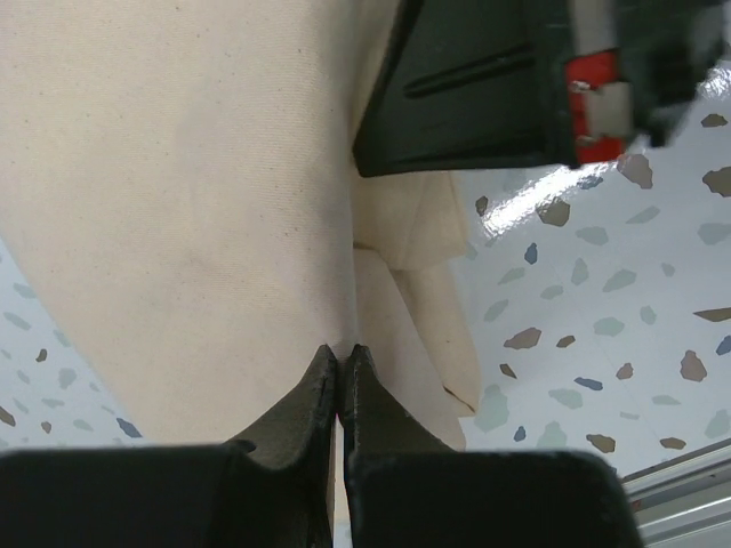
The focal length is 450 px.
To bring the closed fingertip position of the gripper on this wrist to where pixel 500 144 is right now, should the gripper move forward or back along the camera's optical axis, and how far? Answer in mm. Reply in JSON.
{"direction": "back", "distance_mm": 39}

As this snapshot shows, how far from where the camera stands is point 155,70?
0.489 feet

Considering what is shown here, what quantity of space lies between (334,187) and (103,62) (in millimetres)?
97

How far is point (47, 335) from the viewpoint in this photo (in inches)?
11.68

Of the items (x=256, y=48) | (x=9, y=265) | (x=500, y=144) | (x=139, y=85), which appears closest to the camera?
(x=500, y=144)

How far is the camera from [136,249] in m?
0.179

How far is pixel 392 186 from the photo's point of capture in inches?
7.95

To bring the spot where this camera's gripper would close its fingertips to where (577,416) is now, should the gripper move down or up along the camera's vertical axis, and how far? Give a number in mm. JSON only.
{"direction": "down", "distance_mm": 58}

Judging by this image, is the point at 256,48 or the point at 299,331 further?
the point at 299,331

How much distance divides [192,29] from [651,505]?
352mm

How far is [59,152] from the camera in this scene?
0.175m

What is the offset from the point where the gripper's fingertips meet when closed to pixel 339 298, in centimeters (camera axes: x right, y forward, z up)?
(-0.3, -0.2, 1.8)

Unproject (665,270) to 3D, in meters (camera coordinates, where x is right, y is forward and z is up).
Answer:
(0.148, 0.223, 0.004)

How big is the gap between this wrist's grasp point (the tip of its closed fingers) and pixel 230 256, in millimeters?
55

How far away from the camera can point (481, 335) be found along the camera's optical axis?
9.88 inches

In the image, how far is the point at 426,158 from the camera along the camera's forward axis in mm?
131

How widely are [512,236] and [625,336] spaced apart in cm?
8.5

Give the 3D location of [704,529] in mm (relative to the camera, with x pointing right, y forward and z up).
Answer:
(207, 276, -157)

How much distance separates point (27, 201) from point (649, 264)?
291 mm

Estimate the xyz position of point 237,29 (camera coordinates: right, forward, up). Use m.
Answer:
(-0.040, 0.131, 0.074)

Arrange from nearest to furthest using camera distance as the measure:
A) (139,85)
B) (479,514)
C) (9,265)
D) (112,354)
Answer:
(479,514), (139,85), (112,354), (9,265)

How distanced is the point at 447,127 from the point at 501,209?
0.111 metres

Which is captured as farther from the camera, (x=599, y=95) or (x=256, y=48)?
(x=256, y=48)

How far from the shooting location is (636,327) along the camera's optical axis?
23.6cm

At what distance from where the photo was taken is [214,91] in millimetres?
141

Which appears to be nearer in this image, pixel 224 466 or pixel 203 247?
pixel 224 466

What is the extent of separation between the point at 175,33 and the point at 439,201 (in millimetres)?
128
